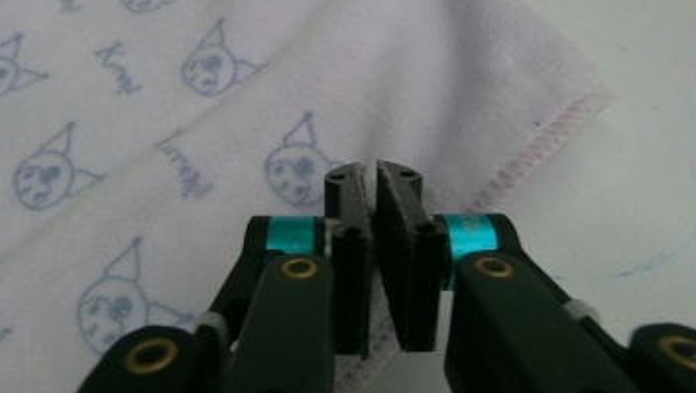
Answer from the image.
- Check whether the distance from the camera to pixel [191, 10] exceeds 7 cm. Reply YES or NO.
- YES.
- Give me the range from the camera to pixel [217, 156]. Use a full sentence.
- Looking through the camera, pixel [217, 156] is about 12 cm away.
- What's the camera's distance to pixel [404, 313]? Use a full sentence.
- Along the camera's viewing axis, pixel [404, 313] is 8 cm out.
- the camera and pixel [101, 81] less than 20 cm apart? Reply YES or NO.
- YES.
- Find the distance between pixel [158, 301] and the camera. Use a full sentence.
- Along the camera's viewing axis, pixel [158, 301] is 10 cm out.
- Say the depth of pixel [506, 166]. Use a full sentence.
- Along the camera's viewing axis, pixel [506, 166] is 12 cm out.
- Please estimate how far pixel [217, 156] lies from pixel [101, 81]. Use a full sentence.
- The estimated distance from pixel [101, 81] to pixel [217, 156] is 5 cm.
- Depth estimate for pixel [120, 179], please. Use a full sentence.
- Relative to the camera, pixel [120, 179] sits at a depth of 12 cm.
